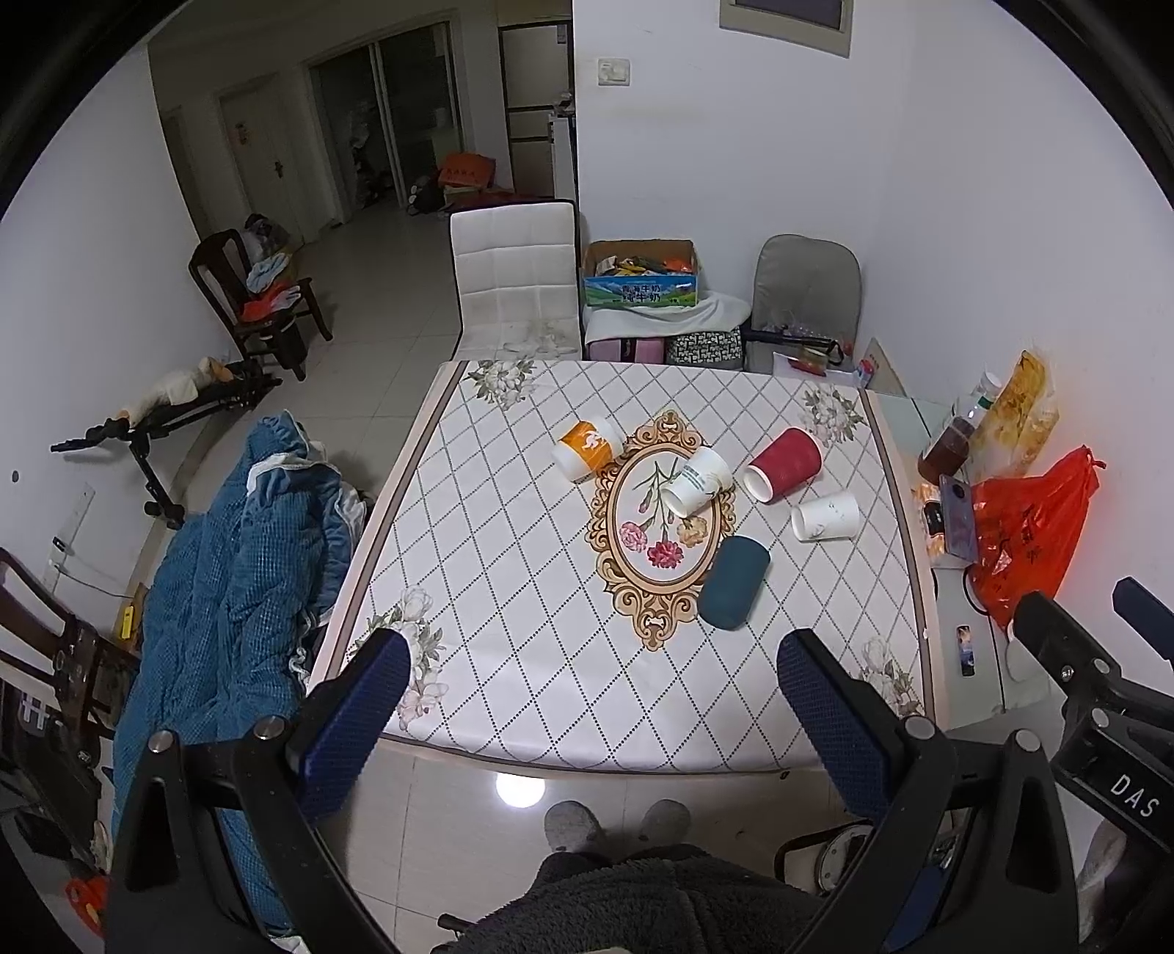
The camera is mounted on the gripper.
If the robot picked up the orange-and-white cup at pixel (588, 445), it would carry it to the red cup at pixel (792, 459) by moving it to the right in the frame.
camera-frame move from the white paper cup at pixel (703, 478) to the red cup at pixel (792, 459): 141 mm right, 31 mm up and 8 mm forward
